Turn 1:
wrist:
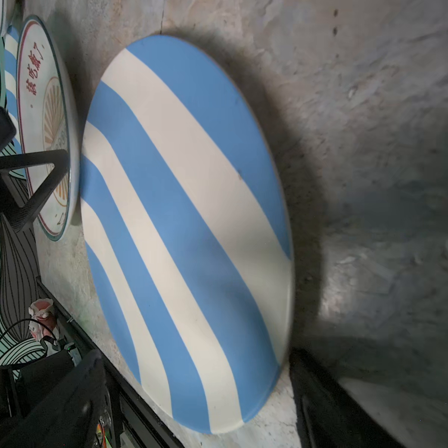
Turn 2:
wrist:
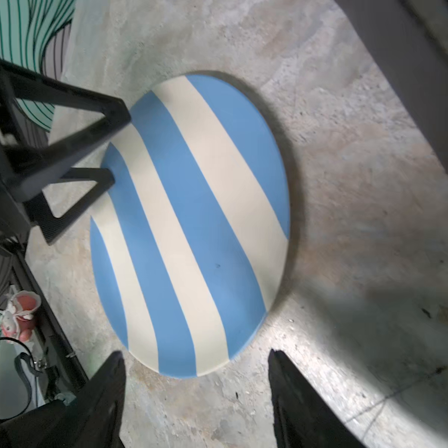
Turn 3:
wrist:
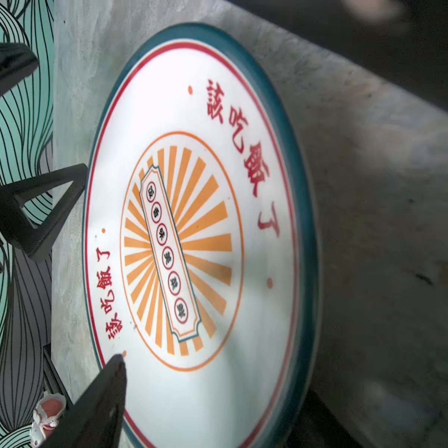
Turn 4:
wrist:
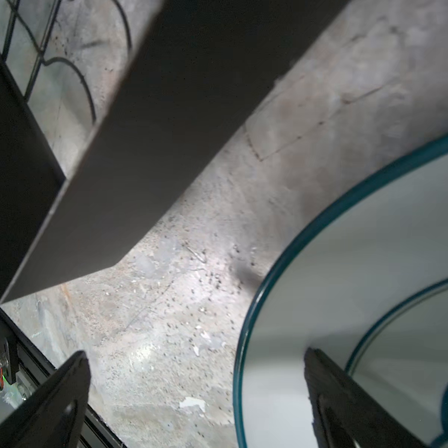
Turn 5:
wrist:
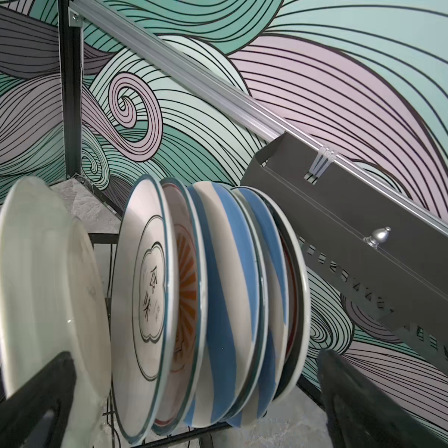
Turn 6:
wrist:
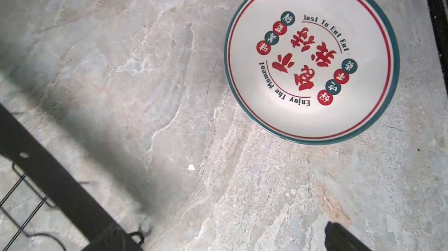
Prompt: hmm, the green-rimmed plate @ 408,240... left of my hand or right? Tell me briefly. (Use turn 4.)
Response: Right, no doubt.

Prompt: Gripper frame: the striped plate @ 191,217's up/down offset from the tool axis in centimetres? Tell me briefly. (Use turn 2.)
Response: The striped plate @ 191,217 is 1.1 cm up.

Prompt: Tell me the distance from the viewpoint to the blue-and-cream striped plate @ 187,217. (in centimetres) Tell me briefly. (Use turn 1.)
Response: Approximately 12.3 cm.

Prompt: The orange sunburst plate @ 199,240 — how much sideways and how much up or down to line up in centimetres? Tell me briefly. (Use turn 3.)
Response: Move the gripper 0.4 cm right and 2.4 cm up.

